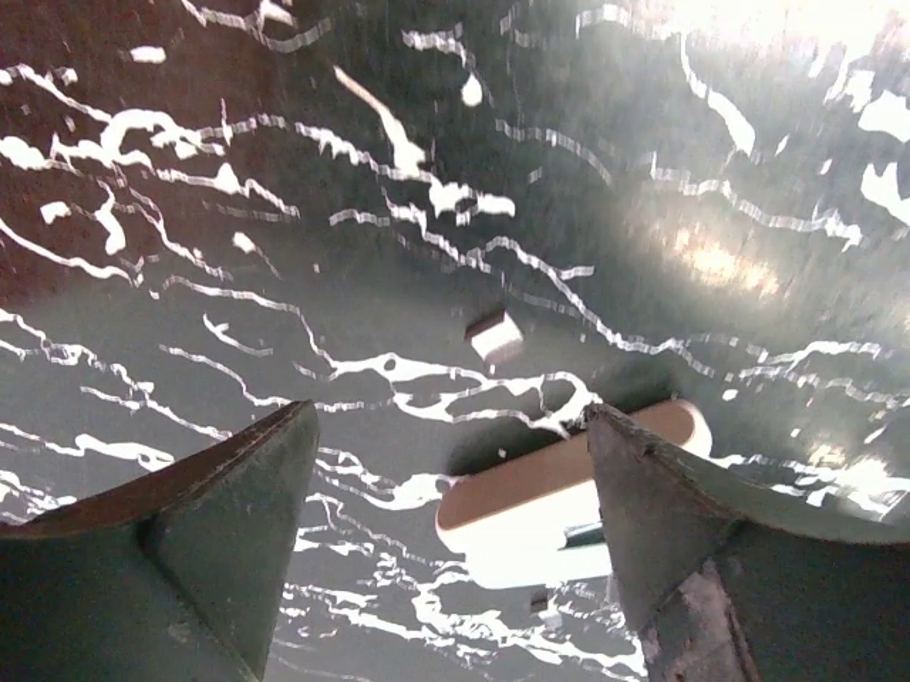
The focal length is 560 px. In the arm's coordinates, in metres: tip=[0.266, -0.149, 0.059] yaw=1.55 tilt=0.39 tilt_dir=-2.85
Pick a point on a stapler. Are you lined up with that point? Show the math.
Stapler: pixel (522, 519)
Spot straight below the gripper: (470, 333)
Error right in the picture ≈ 0.022 m
Error up in the picture ≈ -0.062 m
Picture right, in the arm's axes = (cos(yaw), sin(yaw)) = (cos(1.55), sin(1.55)) = (0.021, 1.000)
Picture up, in the arm's axes = (-sin(yaw), cos(yaw)) = (-1.000, 0.021)
Move = error right × picture right + error up × picture up = 0.022 × (0.021, 1.000) + (-0.062) × (-1.000, 0.021) = (0.062, 0.021) m
New position = tip + move = (0.266, -0.149) + (0.062, 0.021) = (0.328, -0.128) m
Length of the move = √(0.062² + 0.021²) = 0.065 m
Lined up (within 0.02 m)? 0.065 ≥ 0.02, so no
